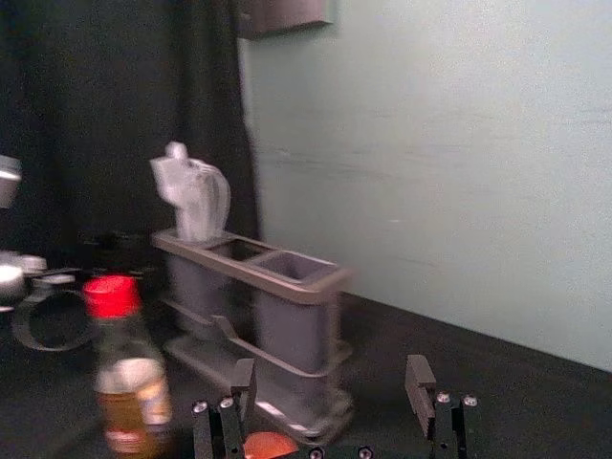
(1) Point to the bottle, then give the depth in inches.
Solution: (x=133, y=381), 12 in
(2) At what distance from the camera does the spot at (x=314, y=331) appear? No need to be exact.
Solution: 13 in.
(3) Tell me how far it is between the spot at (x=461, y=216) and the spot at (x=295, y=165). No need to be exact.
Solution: 17 in.
